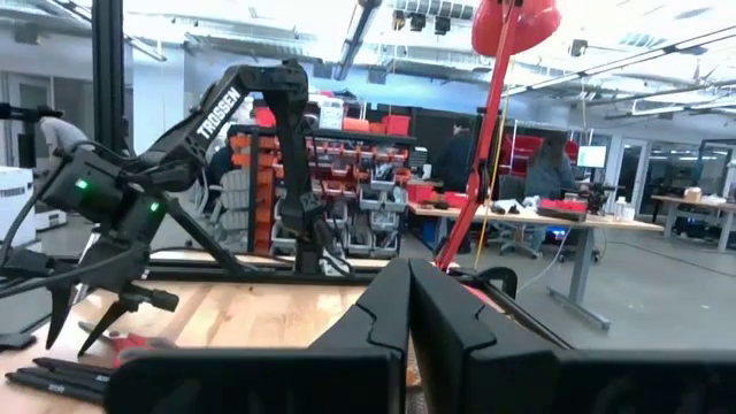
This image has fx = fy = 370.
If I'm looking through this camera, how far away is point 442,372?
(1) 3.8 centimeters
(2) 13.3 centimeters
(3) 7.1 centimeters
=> (3)
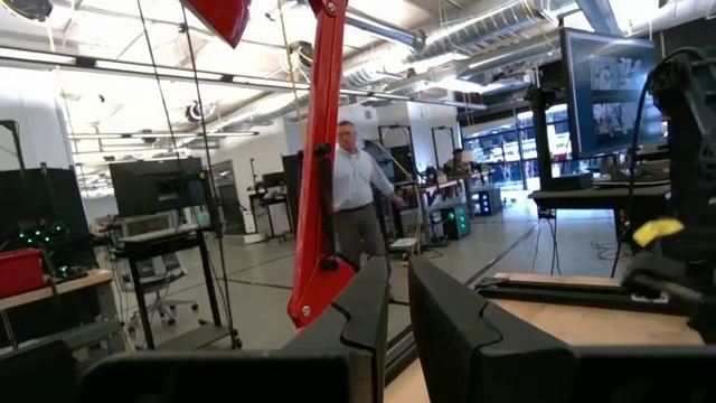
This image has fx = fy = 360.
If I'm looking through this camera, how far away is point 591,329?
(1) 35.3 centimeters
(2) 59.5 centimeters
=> (2)
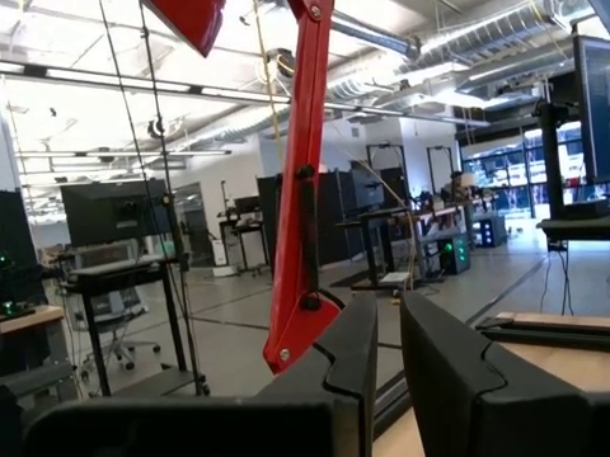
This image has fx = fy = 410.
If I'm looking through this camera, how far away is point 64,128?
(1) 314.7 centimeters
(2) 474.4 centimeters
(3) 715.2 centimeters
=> (2)
